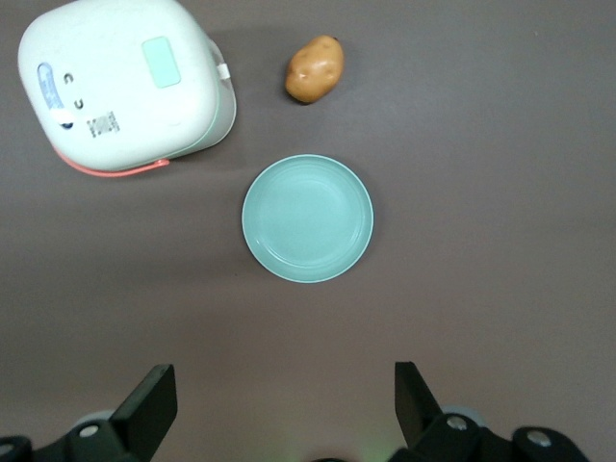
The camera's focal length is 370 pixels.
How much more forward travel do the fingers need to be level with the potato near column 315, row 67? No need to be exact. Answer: 0.36 m
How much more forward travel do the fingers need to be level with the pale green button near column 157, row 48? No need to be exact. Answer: 0.23 m
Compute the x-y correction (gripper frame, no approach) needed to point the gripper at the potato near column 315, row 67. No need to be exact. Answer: 0.01 m to the right and 0.22 m up
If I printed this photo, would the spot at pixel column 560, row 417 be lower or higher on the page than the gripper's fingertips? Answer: lower
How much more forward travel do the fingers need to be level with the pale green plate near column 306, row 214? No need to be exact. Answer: 0.43 m
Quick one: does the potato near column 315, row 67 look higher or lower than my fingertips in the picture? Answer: higher
